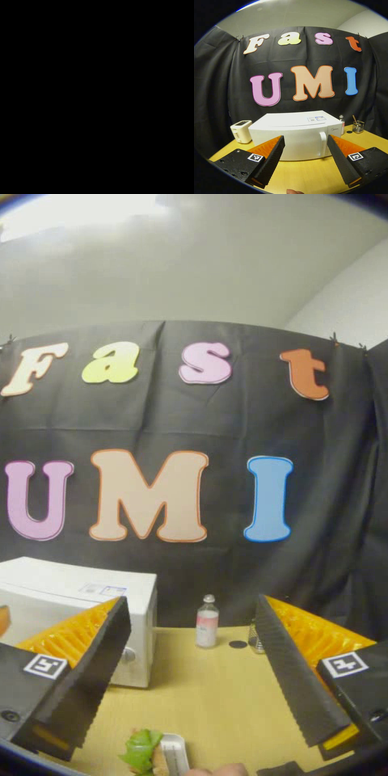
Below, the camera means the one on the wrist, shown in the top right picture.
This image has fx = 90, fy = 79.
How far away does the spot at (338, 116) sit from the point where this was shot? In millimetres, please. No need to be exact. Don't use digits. six hundred fifty-three millimetres
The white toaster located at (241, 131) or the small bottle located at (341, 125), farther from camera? the white toaster
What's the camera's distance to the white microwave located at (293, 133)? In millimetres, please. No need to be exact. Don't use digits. two hundred eighty-six millimetres
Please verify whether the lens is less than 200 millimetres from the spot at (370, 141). no
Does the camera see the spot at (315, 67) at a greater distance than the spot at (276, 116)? yes
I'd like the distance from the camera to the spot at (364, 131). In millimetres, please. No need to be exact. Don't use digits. four hundred forty-two millimetres
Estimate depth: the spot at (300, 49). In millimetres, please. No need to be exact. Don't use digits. six hundred sixty-three millimetres
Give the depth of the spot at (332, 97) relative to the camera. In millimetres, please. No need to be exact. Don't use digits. six hundred fifty-three millimetres
